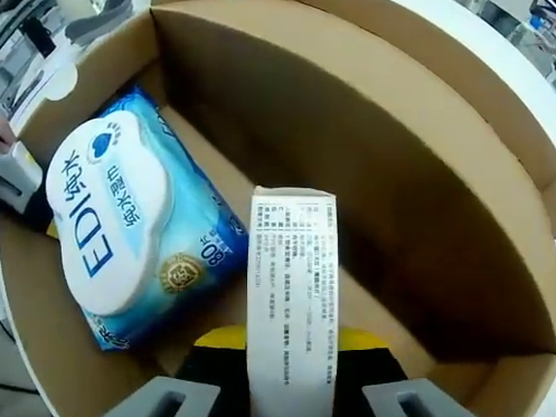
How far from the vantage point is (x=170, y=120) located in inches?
6.61

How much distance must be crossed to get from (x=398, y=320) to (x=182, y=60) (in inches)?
8.02

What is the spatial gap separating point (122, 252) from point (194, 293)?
36mm

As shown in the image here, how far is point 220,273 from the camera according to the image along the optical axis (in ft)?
0.318

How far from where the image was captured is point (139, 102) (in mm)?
112

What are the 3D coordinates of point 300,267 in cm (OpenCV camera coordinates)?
(0.6, 1.7, 6.6)

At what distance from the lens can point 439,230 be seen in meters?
0.062

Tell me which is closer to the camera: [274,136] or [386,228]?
[386,228]

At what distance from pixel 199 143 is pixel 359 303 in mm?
148

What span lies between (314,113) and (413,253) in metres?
0.064

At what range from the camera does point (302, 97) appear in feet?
0.240

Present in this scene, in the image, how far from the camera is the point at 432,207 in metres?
0.060

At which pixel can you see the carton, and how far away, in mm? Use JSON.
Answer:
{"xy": [291, 318], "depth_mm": 62}

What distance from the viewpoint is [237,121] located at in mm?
122

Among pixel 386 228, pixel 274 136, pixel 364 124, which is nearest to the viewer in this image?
pixel 364 124

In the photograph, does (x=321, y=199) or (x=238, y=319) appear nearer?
(x=321, y=199)

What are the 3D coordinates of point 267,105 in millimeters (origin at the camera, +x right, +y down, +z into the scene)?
(-4, -43, 91)

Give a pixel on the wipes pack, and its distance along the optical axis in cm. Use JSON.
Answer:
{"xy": [125, 227], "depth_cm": 7.9}

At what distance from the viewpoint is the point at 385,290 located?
0.116 metres
